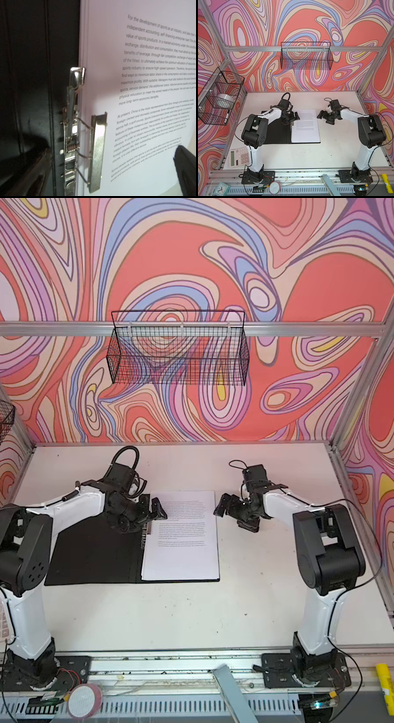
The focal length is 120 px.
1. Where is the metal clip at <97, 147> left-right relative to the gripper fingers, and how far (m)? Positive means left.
0.012
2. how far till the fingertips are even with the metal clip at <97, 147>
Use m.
0.009
